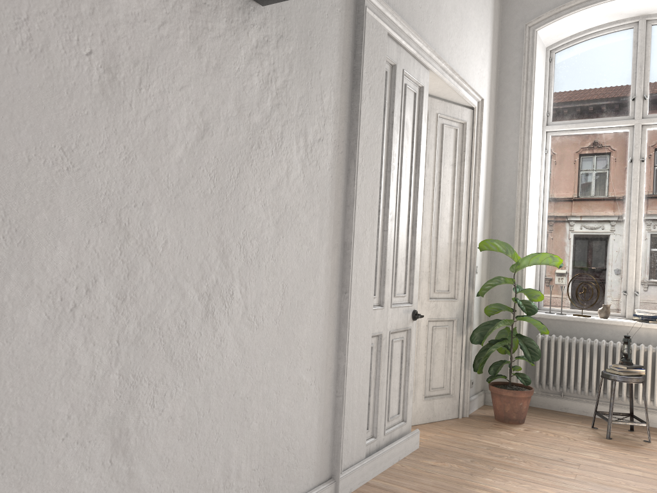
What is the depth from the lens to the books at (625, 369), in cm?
490.8
